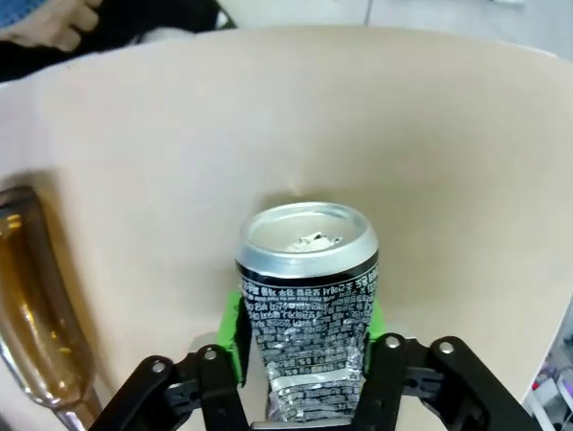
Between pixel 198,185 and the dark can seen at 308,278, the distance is 61 millimeters.
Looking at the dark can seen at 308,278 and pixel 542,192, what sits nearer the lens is the dark can seen at 308,278.
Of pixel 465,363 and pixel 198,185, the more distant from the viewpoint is pixel 198,185.
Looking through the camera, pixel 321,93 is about 120 millimeters away.
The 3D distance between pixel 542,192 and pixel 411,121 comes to 72 millimeters.
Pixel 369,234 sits 109 millimeters from the camera.
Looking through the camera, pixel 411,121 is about 122 millimeters away.
